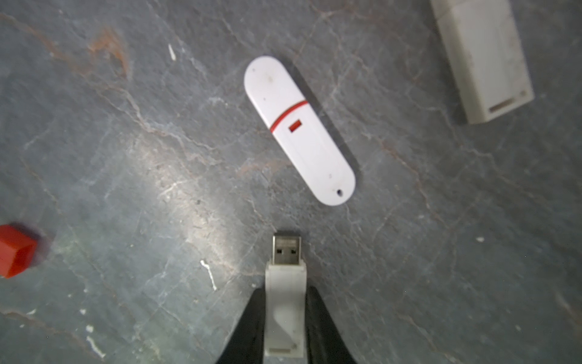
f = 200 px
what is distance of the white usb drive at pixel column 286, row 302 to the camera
8.9 cm
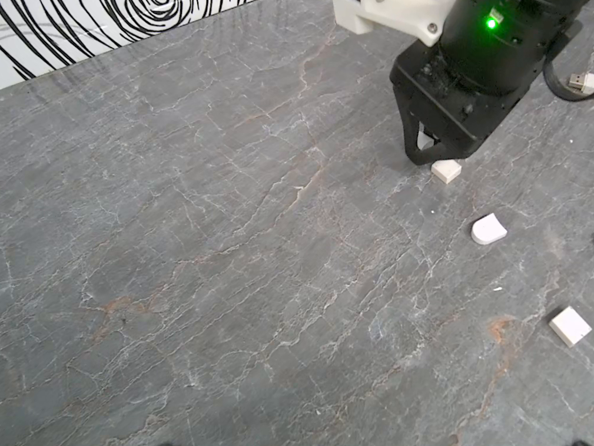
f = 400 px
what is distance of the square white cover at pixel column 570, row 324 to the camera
21.5 cm
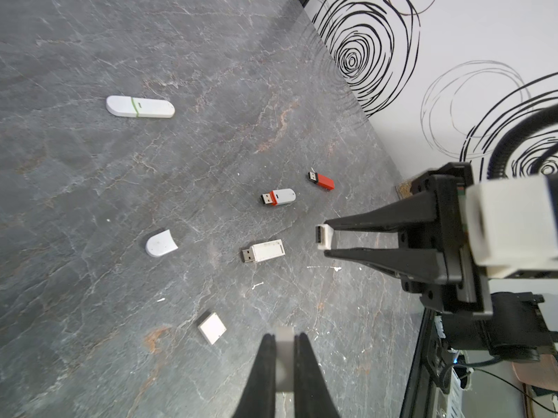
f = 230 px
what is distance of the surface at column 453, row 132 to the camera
56.6 cm
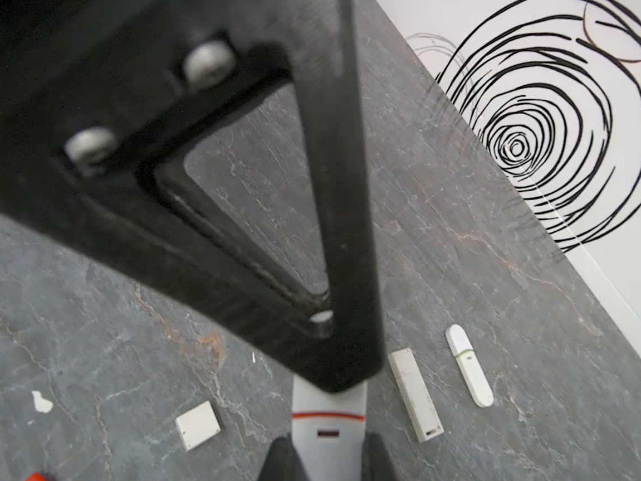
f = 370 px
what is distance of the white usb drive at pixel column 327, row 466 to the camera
9.0 cm
